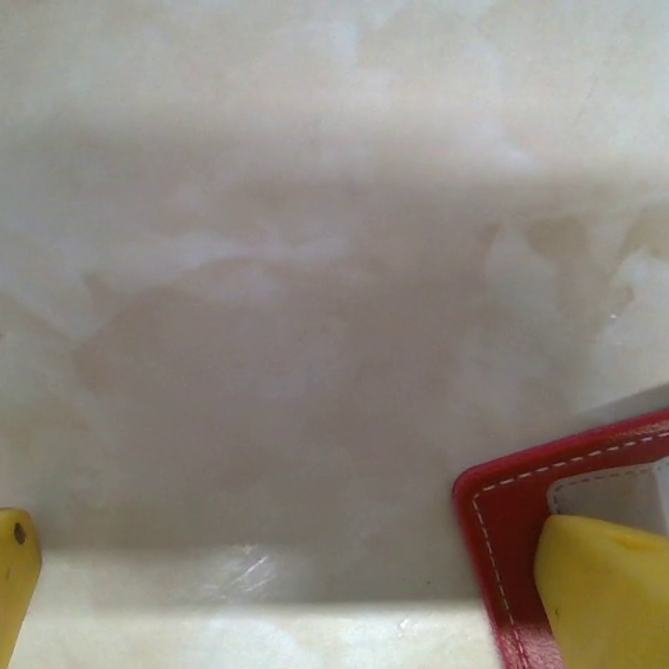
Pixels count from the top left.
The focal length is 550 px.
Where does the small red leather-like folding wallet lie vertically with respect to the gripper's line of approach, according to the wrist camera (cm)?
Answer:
0.6 centimetres up
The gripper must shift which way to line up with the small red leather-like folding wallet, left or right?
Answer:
right
